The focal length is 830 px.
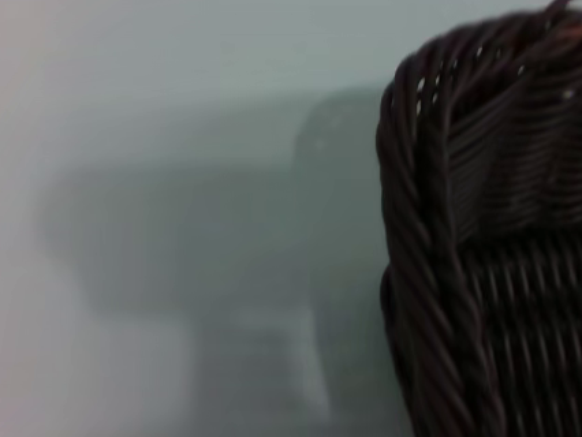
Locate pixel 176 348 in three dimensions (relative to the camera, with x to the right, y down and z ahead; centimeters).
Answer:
(-4.3, 4.9, 31.3)

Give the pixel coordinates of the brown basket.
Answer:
(581, 284)

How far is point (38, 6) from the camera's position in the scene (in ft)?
1.15

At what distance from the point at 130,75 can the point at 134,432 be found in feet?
0.47

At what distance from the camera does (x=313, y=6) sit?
0.36 metres

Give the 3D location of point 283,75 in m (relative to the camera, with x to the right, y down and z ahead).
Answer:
(-0.003, -0.061, 0.352)

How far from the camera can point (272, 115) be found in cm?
34.6

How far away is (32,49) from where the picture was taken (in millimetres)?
343

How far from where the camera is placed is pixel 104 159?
1.089 ft

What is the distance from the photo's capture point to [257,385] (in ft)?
1.03

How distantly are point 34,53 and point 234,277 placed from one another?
0.406ft

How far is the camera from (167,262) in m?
0.32

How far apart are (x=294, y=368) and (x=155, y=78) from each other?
0.432 ft

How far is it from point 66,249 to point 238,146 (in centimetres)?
7.9

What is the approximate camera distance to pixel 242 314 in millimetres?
321
